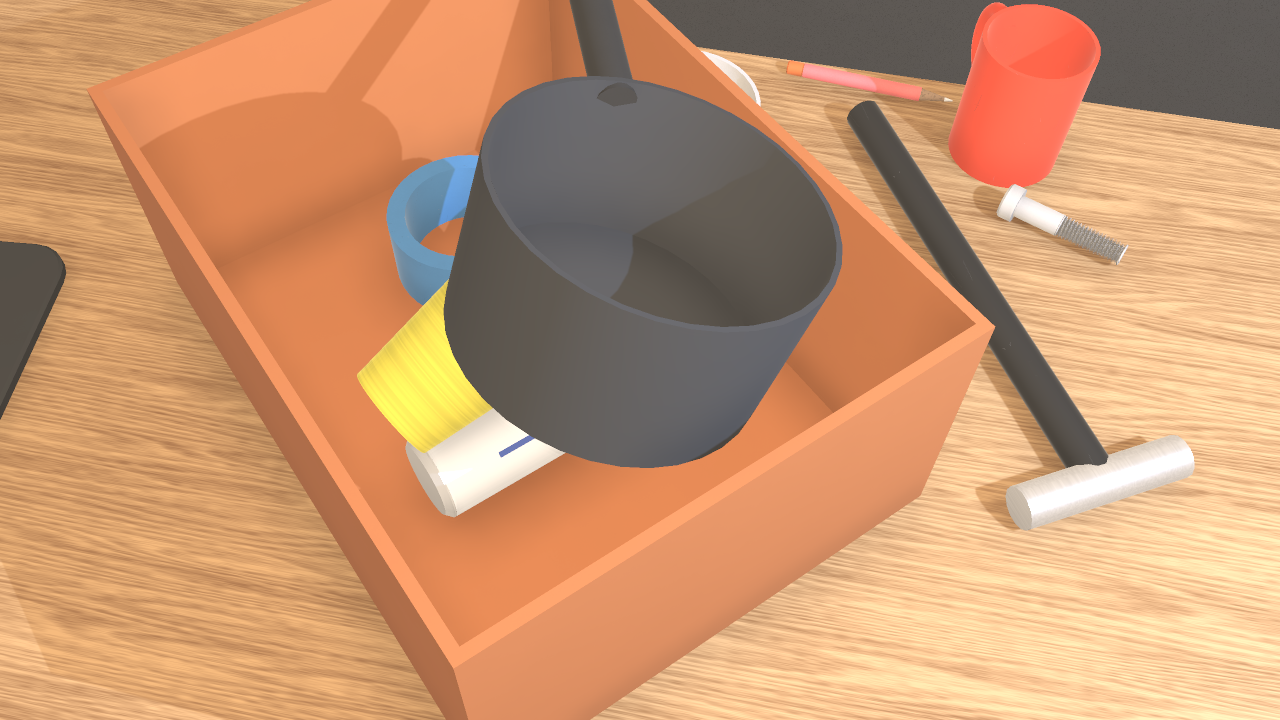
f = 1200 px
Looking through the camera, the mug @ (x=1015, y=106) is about 805 millimeters away.
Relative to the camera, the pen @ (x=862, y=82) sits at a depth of 912 millimeters.
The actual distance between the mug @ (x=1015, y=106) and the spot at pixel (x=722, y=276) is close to 291 millimeters.
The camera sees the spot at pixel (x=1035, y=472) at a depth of 730 millimeters.
